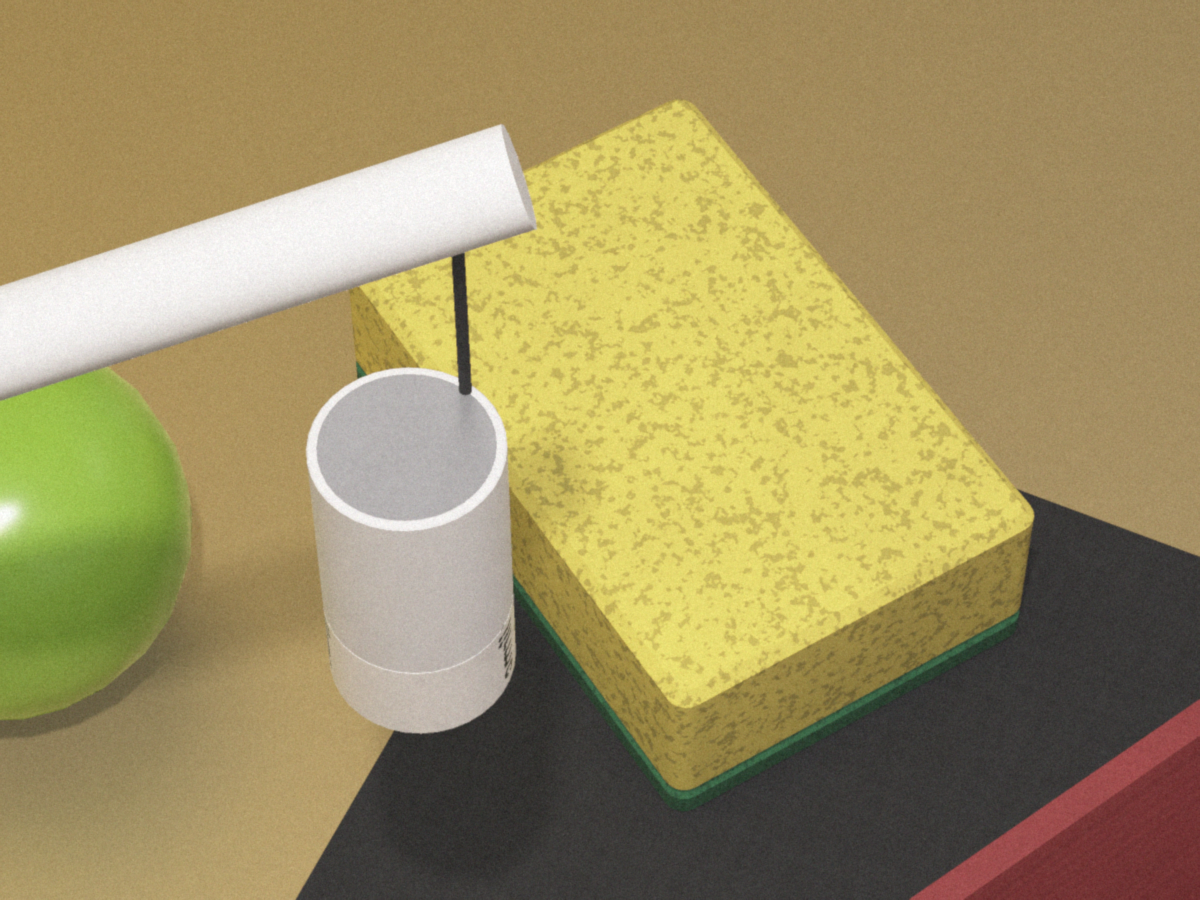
The point at (x=605, y=280) or the battery at (x=414, y=548), farther from camera?
Answer:
the point at (x=605, y=280)
Next: the point at (x=997, y=896) or the point at (x=629, y=123), which is closer to the camera?
Answer:
the point at (x=997, y=896)
Estimate the camera's range to the point at (x=783, y=258). Give it in inches.
Answer:
26.9 in
How far off is the point at (x=731, y=420) from whoever took this picture? Give it in inches.
Answer:
26.1 in
Need depth of the sponge at (x=711, y=459) from the camera. Give it in inches.
Answer:
25.9 in
Tell me how far into the scene the point at (x=938, y=510) sits, measured from the camera. Give it in inches.
Answer:
25.7 in
If I'm looking through this camera, how far away is the point at (x=991, y=803)? Give it in inches.
Answer:
26.0 in
